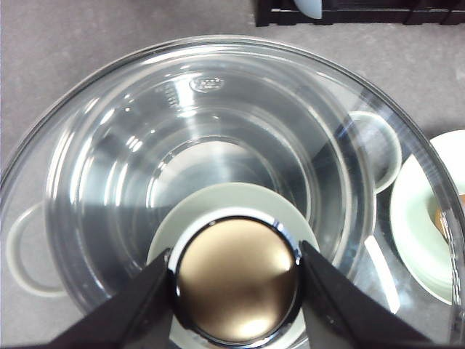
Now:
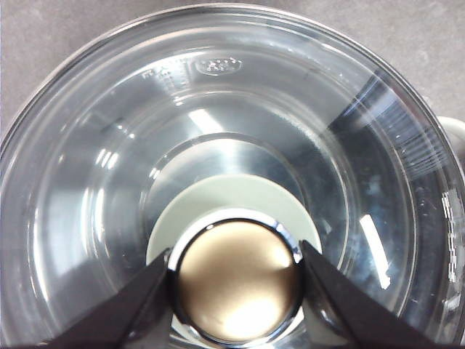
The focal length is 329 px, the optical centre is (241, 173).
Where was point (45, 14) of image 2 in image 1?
[72, 55]
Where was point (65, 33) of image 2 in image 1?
[88, 68]
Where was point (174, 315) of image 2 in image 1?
on the gripper
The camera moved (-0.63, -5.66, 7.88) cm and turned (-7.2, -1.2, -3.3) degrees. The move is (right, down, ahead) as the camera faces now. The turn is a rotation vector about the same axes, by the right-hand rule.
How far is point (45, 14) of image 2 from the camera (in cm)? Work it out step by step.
Same point in image 1: (72, 55)
Lens distortion: small
Corrected for the turn = (72, 55) rotated by (7.2, 1.2, 3.3) degrees = (80, -3)
Disparity in x = 80 - 45 = 35 px
Pixels from centre = 80 - 241 = -161 px
Depth = (focal length · move right - pixels from centre · move ahead) / disparity = (329 · (-0.63) - (-161) · 7.88) / 35 = (-207.27 - (-1268.68)) / 35 = 1061.41 / 35 = 30.3 cm
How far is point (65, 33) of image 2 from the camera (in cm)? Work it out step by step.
Same point in image 1: (88, 68)
Lens distortion: small
Corrected for the turn = (88, 68) rotated by (7.2, 1.2, 3.3) degrees = (96, 13)
Disparity in x = 96 - 65 = 31 px
Pixels from centre = 96 - 241 = -145 px
Depth = (focal length · move right - pixels from centre · move ahead) / disparity = (329 · (-0.63) - (-145) · 7.88) / 31 = (-207.27 - (-1142.6)) / 31 = 935.33 / 31 = 30.2 cm
